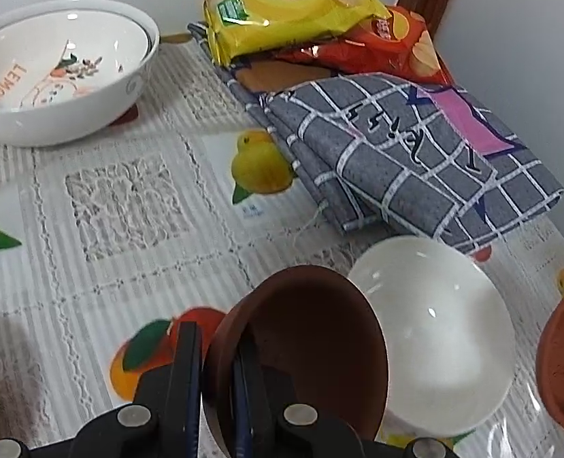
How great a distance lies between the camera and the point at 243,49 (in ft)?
1.274

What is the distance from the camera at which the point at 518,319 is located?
0.318 meters

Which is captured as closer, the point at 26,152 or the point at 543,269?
the point at 26,152

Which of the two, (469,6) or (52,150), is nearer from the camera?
(52,150)

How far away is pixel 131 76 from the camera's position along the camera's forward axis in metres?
0.278

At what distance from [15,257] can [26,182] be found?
6.6 centimetres

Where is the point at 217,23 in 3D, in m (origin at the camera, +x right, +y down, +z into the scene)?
(-0.058, -0.205, 0.379)

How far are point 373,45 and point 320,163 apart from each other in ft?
0.637

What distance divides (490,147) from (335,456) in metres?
0.410

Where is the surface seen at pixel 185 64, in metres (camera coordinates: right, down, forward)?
(-0.098, -0.176, 0.414)

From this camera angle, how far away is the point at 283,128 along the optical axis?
13.34 inches

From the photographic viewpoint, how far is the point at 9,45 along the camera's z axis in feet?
1.044

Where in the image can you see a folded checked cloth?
(409, 157)

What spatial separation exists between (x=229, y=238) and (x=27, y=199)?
0.154m

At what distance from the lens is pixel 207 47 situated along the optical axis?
432mm

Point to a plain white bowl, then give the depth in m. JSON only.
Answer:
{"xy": [443, 333], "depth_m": 0.271}

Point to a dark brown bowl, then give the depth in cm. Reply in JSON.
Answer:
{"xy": [314, 354], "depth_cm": 13.8}

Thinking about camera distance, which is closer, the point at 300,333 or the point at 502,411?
the point at 300,333

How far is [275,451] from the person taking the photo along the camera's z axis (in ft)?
0.238

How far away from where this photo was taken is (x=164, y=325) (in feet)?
0.806
